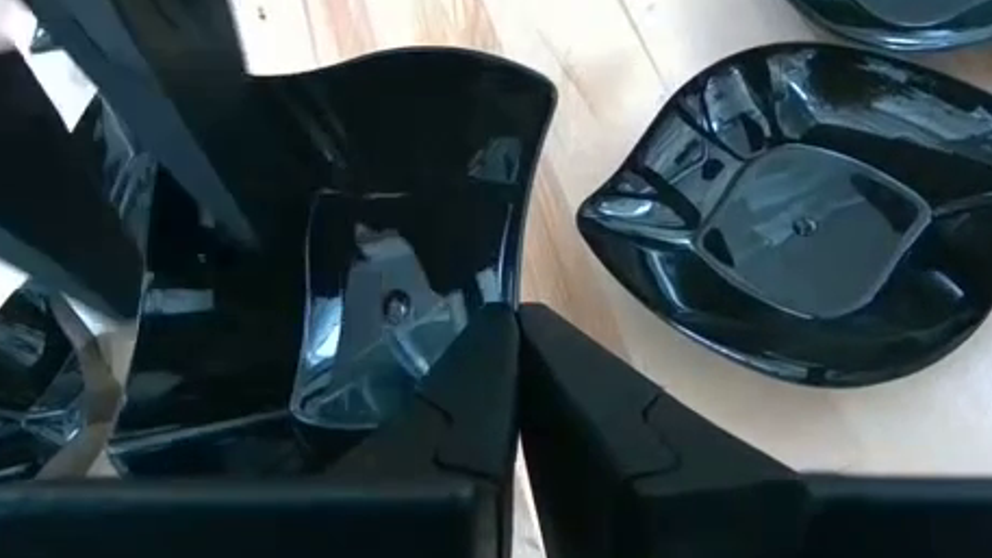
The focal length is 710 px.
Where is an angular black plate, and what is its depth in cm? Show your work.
Pixel: (828, 209)
Endpoints: (690, 83), (978, 323)
Apparent size = sqrt((978 - 690)**2 + (323 - 83)**2) = 375 px
Real size ~ 8.6 cm
Distance from the camera = focal length * real size / apparent size = 710 * 8.6 / 375 = 16.3 cm
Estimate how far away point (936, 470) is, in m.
0.159
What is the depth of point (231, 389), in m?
0.144
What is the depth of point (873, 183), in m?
0.171
